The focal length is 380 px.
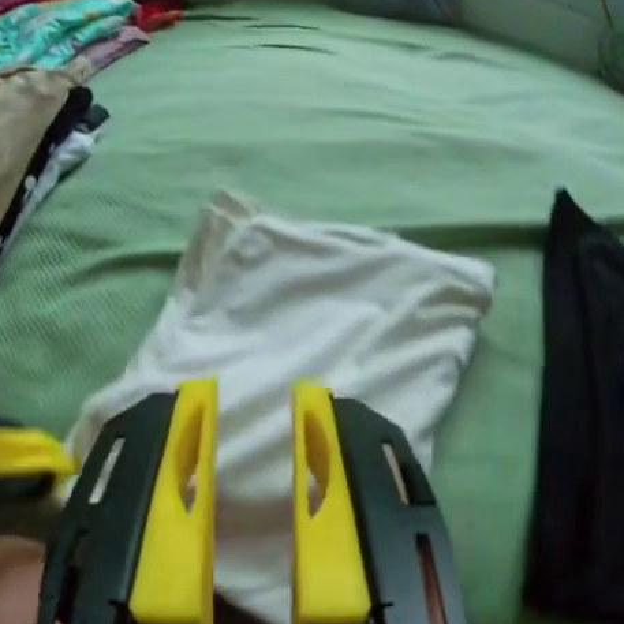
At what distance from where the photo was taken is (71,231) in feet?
1.257

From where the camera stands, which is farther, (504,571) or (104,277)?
(104,277)

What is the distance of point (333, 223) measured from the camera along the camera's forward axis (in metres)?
0.389

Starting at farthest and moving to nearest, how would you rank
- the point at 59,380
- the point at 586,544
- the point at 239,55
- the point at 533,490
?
the point at 239,55 → the point at 59,380 → the point at 533,490 → the point at 586,544

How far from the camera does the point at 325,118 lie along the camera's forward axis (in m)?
0.529

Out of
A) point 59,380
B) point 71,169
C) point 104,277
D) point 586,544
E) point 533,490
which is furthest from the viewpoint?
point 71,169

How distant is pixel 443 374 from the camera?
0.956 ft

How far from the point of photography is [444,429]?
266 mm

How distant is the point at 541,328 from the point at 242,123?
1.478ft

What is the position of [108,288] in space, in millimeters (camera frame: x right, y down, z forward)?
(-197, -30, 343)

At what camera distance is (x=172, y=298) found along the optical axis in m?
0.327

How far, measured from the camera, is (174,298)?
1.071 ft

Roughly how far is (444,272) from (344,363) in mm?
124

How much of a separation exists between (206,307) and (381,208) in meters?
0.214

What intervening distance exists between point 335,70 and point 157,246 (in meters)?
0.550

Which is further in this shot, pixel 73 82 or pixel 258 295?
pixel 73 82

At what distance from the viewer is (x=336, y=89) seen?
60.6 cm

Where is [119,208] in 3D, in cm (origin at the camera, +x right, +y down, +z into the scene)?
(-21.5, -12.8, 40.2)

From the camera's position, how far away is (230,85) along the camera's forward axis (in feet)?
2.035

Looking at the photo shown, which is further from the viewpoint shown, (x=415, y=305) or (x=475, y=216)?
(x=475, y=216)

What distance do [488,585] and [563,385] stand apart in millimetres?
168

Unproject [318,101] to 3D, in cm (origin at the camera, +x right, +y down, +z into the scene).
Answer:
(1.9, -33.1, 56.9)

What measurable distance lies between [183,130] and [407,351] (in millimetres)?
434
